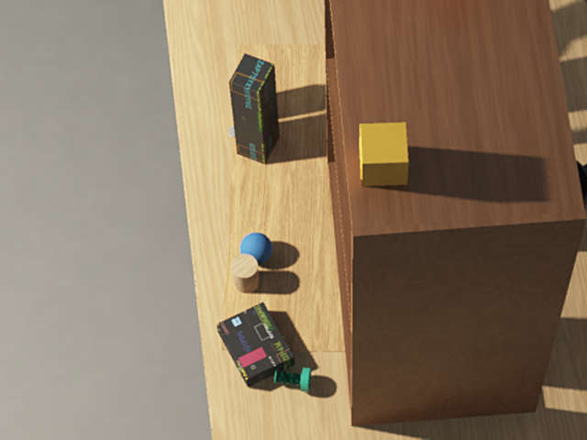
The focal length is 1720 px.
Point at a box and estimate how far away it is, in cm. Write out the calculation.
Position in the image: (255, 344)
Edges: (239, 313), (272, 375)
Apparent size = √((272 - 239)² + (375 - 313)²) = 70 px
True size ≈ 9.1 cm
Depth = focal length · true size / apparent size = 1720 · 9.1 / 70 = 223.6 cm
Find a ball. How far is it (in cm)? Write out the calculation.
Position in the image: (257, 247)
Edges: (243, 239), (271, 254)
Apparent size = √((271 - 243)² + (254 - 239)²) = 32 px
True size ≈ 4.1 cm
Depth = focal length · true size / apparent size = 1720 · 4.1 / 32 = 220.4 cm
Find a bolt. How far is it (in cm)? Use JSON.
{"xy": [295, 379], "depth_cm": 217.7}
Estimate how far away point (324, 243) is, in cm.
228.8
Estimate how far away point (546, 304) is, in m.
1.881
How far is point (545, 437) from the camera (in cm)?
215.3
